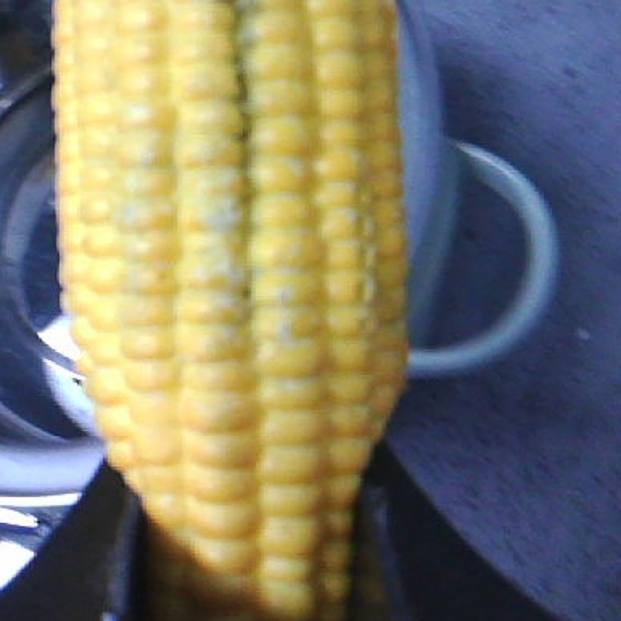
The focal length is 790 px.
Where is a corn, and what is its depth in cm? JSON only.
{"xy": [234, 245], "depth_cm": 8.1}
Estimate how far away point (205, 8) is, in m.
0.08
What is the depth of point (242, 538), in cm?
8.2
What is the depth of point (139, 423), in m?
0.08
